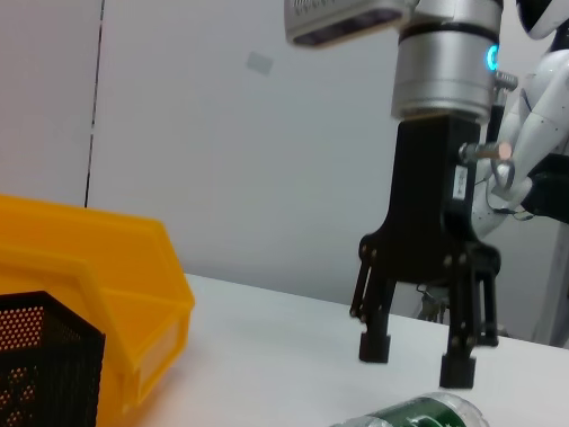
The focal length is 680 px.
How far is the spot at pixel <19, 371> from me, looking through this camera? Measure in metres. Close to 0.295m.
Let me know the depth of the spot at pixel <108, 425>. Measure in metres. 0.457m from the camera.
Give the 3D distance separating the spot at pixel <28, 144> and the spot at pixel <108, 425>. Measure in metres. It's about 0.384m.
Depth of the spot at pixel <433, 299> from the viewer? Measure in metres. That's 2.065m.
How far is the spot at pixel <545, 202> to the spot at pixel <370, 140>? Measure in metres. Looks like 1.322m.
